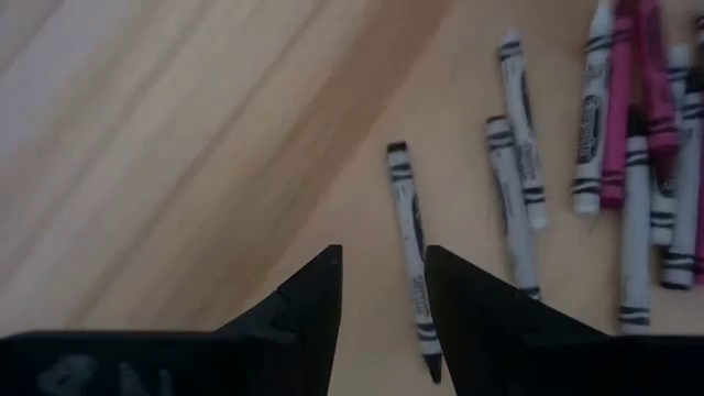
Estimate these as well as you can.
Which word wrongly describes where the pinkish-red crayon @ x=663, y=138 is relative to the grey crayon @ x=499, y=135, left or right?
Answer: left
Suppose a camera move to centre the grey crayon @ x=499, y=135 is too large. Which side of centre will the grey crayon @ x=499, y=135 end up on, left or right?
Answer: left
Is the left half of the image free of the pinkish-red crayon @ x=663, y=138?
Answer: yes
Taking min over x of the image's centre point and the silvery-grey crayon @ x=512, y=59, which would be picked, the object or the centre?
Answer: the centre
